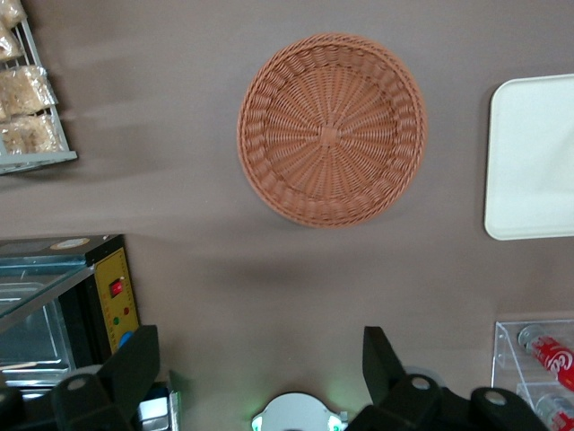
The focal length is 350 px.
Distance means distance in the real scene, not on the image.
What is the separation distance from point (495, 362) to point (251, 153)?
2.007 feet

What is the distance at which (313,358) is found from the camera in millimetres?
698

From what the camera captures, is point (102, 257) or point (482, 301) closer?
point (102, 257)

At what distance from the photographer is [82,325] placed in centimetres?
55.3

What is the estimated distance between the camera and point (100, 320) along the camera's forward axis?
22.36 inches

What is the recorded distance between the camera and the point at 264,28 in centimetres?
55.5

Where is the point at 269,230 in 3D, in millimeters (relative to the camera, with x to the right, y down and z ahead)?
(-37, 19, 639)

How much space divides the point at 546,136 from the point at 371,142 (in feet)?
0.94

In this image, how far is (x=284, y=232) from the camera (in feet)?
2.09

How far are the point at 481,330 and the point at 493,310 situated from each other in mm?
47

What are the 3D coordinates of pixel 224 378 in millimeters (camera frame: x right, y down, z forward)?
(-135, 330, 722)

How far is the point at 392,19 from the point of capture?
54.0cm

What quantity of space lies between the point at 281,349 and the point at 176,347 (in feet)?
0.71

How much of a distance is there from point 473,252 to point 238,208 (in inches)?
17.05

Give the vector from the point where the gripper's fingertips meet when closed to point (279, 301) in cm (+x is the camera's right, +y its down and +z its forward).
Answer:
(-0.7, 10.4, 50.9)

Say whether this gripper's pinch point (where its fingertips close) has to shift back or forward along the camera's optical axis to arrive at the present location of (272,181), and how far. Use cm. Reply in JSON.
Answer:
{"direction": "forward", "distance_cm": 42.4}

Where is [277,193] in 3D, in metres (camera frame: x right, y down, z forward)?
(-0.020, -0.045, 0.584)

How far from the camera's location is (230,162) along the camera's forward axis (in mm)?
613

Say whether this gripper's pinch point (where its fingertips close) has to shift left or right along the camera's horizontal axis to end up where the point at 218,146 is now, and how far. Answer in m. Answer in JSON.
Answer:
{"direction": "left", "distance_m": 0.112}

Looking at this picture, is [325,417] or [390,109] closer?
[390,109]

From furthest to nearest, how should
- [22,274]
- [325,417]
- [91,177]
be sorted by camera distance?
[325,417] > [91,177] > [22,274]

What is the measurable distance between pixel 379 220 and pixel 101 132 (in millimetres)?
517

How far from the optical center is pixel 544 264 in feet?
2.03

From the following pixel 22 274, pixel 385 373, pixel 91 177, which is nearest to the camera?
pixel 385 373

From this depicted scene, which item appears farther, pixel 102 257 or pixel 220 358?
pixel 220 358

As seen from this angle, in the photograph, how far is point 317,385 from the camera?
0.71 metres

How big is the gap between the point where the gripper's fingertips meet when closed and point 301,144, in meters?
0.46
